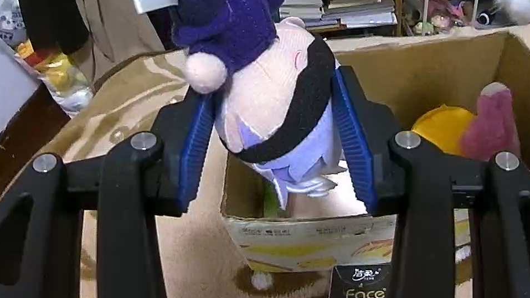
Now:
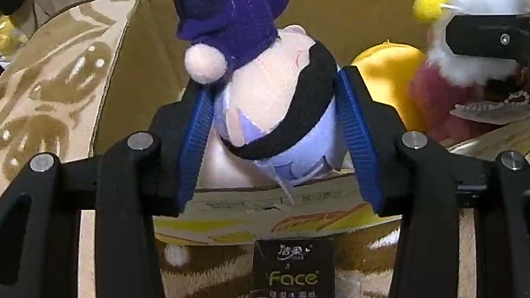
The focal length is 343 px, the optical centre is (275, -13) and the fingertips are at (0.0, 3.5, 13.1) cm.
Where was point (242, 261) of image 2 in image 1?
[319, 284]
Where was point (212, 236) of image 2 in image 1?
[300, 262]
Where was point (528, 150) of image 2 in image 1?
out of view
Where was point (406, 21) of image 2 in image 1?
[457, 88]
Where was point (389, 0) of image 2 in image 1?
[443, 66]
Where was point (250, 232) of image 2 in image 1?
[334, 258]
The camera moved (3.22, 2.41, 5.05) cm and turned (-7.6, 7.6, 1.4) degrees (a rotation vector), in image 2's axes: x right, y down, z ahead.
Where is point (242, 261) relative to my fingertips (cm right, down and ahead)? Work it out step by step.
Match in image 1: (319, 284)
Lens distortion: too large to triangulate
Depth ≈ 16.2 cm
Right of the camera ≈ -2.0 cm
Down from the camera ≈ 17.1 cm
From the fingertips = (right, down, depth) - fingertips = (-2.0, 17.1, 16.2) - (0.0, 3.5, 13.1) = (-2.0, 13.6, 3.1) cm
Would closing now pinch that exact spot? no
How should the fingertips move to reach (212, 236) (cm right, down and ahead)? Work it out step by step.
Match in image 1: (300, 262)
Lens distortion: too large to triangulate
Depth ≈ 15.3 cm
Right of the camera ≈ -3.5 cm
Down from the camera ≈ 14.0 cm
From the fingertips = (right, down, depth) - fingertips = (-3.5, 14.0, 15.3) - (0.0, 3.5, 13.1) = (-3.5, 10.5, 2.2) cm
Would closing now pinch that exact spot? no
